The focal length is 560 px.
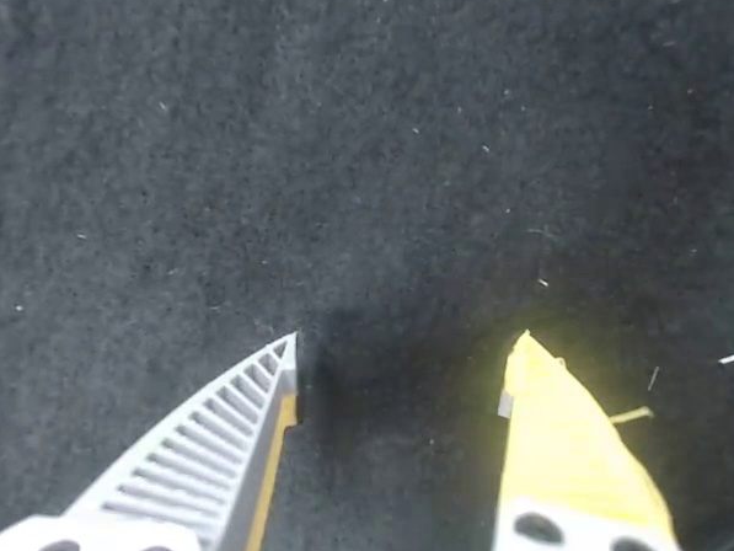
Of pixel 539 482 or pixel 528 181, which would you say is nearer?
pixel 539 482

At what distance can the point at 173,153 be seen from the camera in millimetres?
125

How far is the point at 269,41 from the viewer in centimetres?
12.3

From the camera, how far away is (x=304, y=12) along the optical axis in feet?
0.403

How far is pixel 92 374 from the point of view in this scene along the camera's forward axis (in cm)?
12.8

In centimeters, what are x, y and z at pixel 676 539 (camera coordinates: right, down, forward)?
(7.1, 6.1, 13.0)

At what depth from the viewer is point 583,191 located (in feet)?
0.411

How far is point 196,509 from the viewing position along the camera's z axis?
7.7 cm

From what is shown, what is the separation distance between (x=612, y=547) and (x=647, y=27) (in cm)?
10.7

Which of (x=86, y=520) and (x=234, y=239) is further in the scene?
(x=234, y=239)

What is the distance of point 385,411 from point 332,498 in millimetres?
24

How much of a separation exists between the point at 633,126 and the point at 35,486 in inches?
6.26

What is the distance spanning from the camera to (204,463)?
0.277ft

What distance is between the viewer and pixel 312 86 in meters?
0.124

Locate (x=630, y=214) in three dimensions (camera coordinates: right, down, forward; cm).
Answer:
(5.8, -1.4, 12.6)

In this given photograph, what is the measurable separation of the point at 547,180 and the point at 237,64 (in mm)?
73

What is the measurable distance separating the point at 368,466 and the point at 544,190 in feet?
0.243

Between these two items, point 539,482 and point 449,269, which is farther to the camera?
point 449,269

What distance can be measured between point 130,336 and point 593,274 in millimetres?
105

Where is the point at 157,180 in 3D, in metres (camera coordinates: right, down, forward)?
(-0.047, -0.021, 0.125)

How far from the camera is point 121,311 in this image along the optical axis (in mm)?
127
